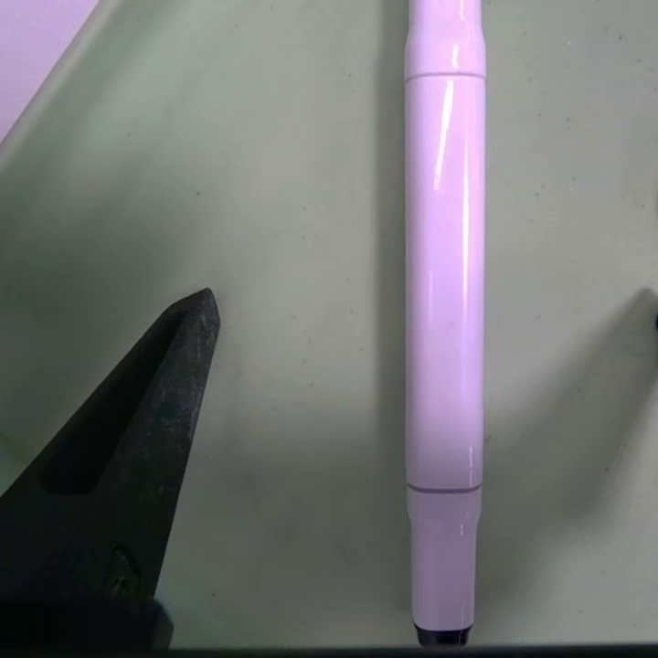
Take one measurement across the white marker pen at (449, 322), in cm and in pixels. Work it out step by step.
Real span ≈ 1.5 cm
Edges: (406, 322), (482, 322)
Span in pixels = 482 - 406 = 76 px
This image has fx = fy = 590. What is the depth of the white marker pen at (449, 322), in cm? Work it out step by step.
Distance = focal length * real span / span in pixels = 590 * 1.5 / 76 = 11.6 cm
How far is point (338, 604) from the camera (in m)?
0.140
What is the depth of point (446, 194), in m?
0.113
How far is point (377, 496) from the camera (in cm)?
13.6
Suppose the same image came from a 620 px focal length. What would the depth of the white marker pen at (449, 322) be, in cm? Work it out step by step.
Distance = focal length * real span / span in pixels = 620 * 1.5 / 76 = 12.2 cm
